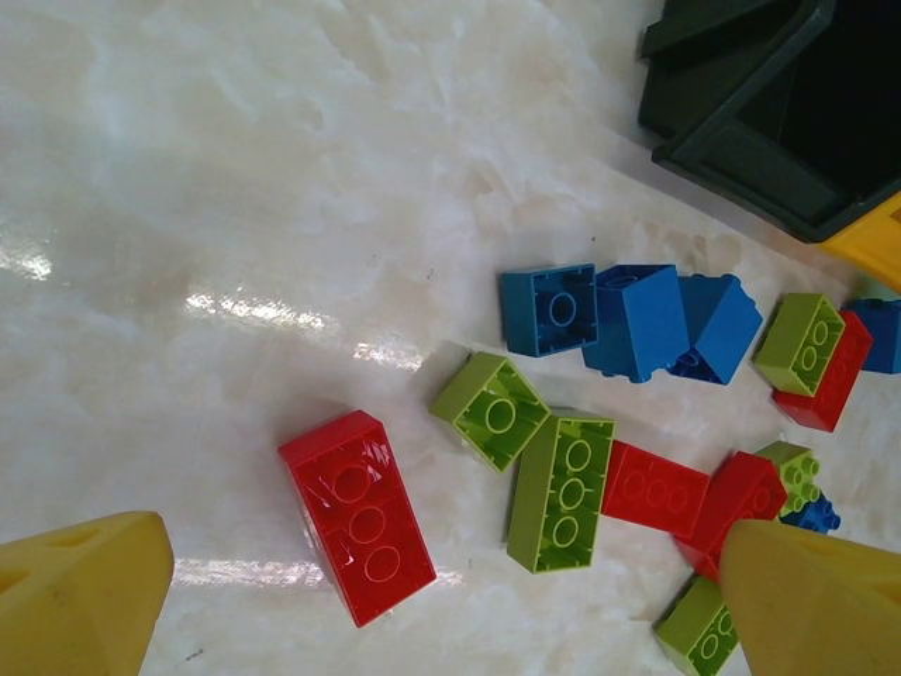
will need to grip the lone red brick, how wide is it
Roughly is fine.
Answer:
3 cm
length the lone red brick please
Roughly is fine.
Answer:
7 cm
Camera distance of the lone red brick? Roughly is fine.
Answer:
18 cm
